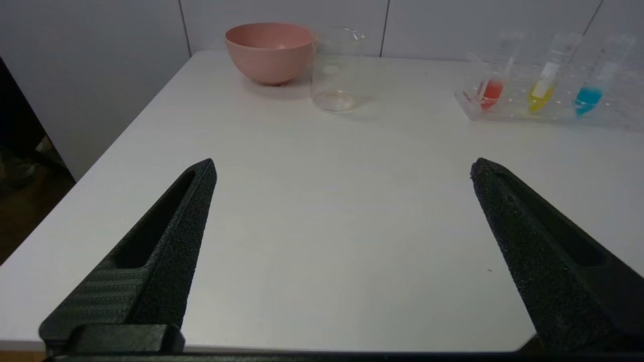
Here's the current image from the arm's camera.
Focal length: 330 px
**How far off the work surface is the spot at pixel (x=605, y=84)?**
about 2.1 inches

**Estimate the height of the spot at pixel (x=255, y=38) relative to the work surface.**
about 1.8 inches

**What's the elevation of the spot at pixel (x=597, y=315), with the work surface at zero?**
about 7.4 inches

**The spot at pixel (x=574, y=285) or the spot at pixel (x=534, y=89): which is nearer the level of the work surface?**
the spot at pixel (x=534, y=89)

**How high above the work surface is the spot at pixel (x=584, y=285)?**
about 7.4 inches

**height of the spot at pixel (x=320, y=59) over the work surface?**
about 2.4 inches

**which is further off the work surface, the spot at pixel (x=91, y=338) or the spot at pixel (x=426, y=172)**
the spot at pixel (x=91, y=338)

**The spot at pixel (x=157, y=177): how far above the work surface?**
about 0.0 inches

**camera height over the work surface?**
about 9.8 inches

